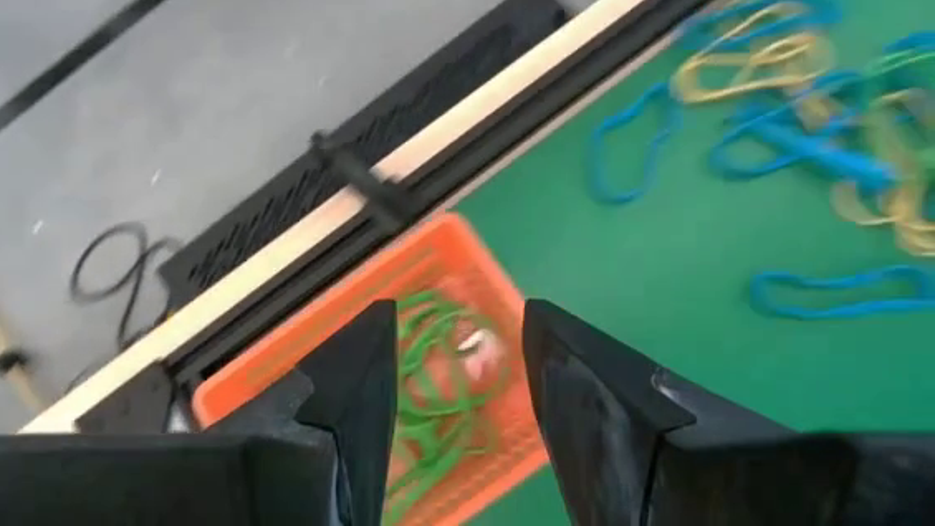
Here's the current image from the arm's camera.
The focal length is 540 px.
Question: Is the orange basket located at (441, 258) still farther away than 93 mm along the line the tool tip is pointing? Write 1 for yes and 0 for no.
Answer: 1

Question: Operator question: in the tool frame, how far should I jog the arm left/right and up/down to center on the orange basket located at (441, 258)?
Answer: right 5 mm / down 51 mm

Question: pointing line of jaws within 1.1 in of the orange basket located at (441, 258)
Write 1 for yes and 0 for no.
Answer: 0

